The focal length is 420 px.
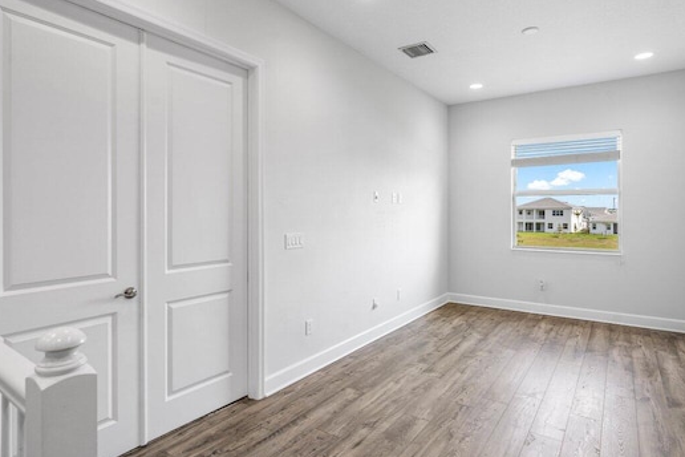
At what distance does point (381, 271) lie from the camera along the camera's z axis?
14.5 ft

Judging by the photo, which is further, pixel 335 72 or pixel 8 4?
pixel 335 72

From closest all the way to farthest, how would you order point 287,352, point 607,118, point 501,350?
point 287,352 < point 501,350 < point 607,118

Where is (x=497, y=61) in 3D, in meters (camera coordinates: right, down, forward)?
(1.58, -1.70, 4.13)

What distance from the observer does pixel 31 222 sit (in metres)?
1.95

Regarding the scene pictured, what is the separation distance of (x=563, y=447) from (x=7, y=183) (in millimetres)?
3074

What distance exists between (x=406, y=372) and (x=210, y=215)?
6.60 ft

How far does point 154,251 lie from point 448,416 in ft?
6.80

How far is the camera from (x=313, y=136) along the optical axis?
3.42 meters

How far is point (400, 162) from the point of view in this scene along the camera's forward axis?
4734 millimetres

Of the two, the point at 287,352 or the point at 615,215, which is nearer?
the point at 287,352

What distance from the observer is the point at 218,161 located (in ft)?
9.01

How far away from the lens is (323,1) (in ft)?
10.0

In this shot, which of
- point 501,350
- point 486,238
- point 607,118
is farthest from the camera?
point 486,238

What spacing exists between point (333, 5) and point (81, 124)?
197cm

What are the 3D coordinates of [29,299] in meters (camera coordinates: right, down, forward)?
(-1.40, 0.32, 1.96)

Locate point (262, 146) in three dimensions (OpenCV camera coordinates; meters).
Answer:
(-0.55, -0.57, 2.92)

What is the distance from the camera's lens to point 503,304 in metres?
5.51

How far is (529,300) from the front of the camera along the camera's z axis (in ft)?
17.5

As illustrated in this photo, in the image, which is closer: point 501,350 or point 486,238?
point 501,350

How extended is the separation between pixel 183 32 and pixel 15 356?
2009 mm

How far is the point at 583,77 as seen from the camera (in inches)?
181

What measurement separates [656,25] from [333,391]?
12.8ft
